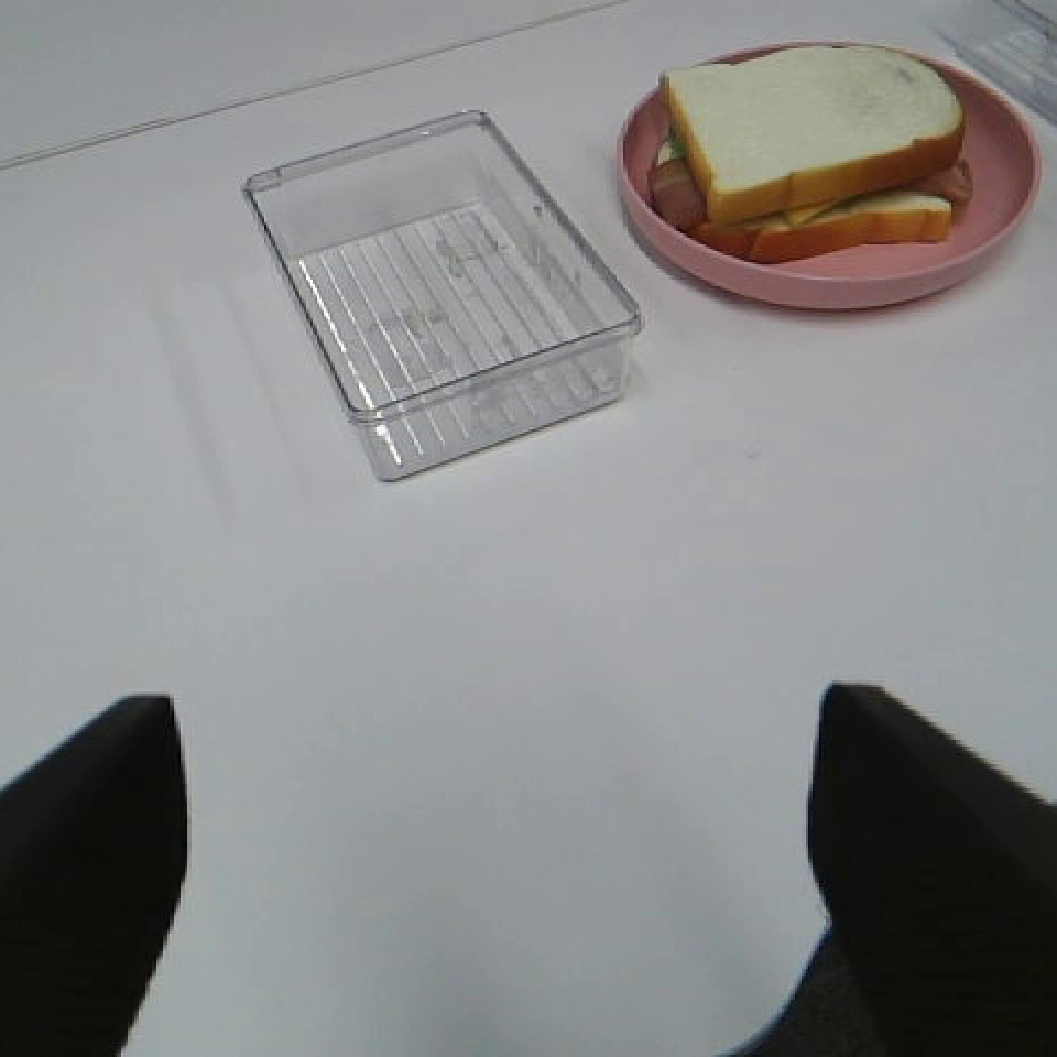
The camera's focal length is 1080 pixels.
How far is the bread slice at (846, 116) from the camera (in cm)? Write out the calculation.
Physical size ~ 13.3 cm
Opposite edges: (687, 150), (952, 94)
Size in pixels = sqrt((952 - 687)**2 + (150 - 94)**2) = 271 px
Distance = focal length * physical size / size in pixels = 1080 * 13.3 / 271 = 53.0 cm
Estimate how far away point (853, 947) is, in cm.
11.0
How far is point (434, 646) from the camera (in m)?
0.419
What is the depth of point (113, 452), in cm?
49.9
